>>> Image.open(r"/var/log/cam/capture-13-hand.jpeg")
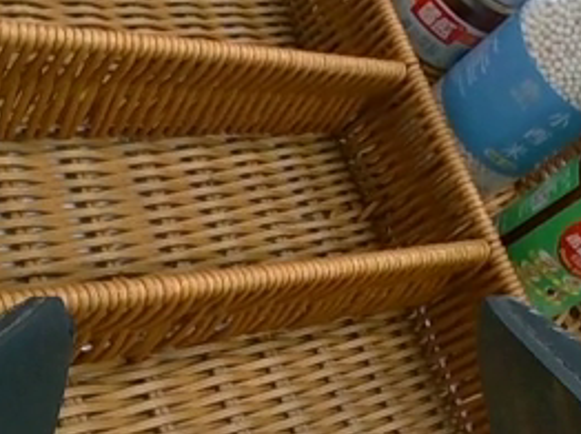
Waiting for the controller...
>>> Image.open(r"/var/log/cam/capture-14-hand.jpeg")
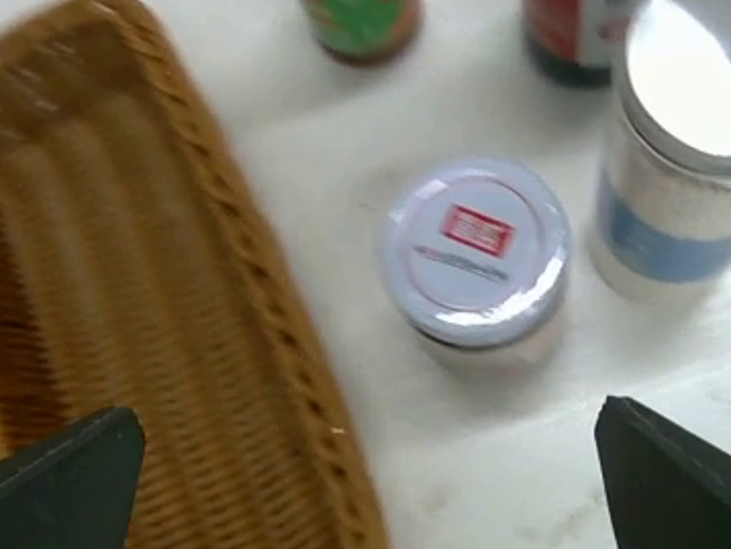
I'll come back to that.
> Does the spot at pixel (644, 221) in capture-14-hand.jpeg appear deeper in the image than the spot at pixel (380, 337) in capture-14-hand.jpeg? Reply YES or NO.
NO.
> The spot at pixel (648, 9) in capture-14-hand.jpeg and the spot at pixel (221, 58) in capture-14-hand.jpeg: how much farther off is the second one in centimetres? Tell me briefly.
About 20.1 cm further away.
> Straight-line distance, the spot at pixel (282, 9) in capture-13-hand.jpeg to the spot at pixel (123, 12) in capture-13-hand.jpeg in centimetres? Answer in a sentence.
I get 8.8 cm.
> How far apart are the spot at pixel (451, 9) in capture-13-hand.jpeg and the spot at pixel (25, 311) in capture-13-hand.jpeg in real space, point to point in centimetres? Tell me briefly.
approx 28.5 cm
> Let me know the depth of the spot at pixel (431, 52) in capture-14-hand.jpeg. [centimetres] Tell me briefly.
38.3 cm, roughly.
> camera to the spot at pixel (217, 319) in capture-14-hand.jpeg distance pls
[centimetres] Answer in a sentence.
That's 35.9 cm.
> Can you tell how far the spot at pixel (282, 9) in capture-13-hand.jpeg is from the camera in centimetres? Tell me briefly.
Close to 41.3 cm.
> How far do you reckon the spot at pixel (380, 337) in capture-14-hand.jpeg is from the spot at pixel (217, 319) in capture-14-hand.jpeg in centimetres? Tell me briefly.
Around 7.3 cm.
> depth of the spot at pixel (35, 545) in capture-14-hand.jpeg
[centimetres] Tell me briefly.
About 10.6 cm.
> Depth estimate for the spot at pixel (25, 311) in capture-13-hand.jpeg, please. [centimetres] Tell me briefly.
Maybe 13.3 cm.
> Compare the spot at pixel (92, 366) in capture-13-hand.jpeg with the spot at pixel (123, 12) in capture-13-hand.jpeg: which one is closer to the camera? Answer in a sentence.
The nearer one is the spot at pixel (92, 366) in capture-13-hand.jpeg.
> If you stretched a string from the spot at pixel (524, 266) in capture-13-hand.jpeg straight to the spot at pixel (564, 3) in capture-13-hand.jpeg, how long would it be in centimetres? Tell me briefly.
roughly 10.7 cm
